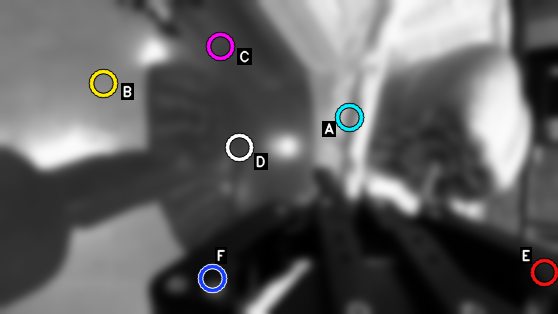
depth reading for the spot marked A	0.13 m
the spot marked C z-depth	0.26 m
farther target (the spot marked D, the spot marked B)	The spot marked D
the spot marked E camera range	0.09 m
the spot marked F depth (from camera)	0.09 m
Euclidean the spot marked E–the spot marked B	0.24 m
